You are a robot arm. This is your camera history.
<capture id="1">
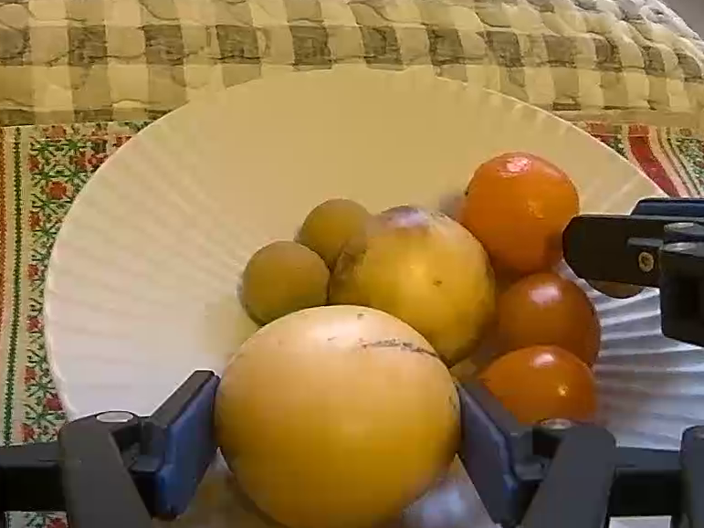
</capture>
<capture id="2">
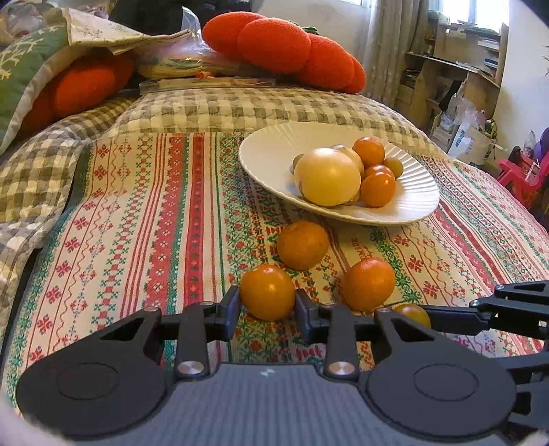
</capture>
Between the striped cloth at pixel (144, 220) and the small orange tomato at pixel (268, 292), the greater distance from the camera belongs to the striped cloth.
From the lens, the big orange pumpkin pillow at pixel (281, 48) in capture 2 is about 35.1 cm away.
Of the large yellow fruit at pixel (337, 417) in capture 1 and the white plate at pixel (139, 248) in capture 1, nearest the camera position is the large yellow fruit.
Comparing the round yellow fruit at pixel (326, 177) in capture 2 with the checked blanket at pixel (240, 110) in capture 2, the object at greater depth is the checked blanket.
